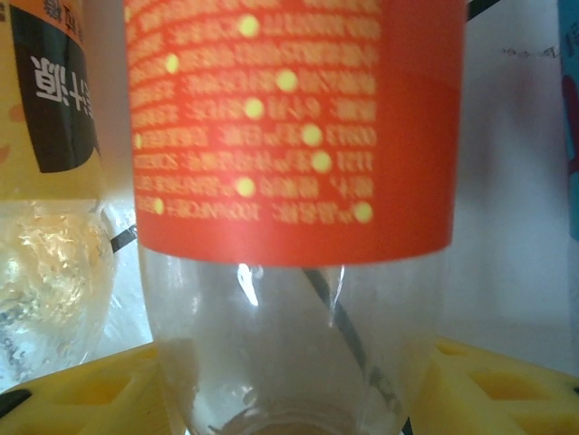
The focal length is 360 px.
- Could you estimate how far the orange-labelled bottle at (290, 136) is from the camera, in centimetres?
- 4.6 centimetres
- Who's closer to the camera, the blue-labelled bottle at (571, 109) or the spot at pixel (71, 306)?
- The blue-labelled bottle at (571, 109)
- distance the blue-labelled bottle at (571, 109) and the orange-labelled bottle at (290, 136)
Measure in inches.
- 3.3 inches
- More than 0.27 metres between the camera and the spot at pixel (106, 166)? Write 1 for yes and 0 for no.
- 0
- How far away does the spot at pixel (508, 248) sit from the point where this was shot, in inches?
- 3.7 inches
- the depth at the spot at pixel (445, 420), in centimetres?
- 6.6 centimetres
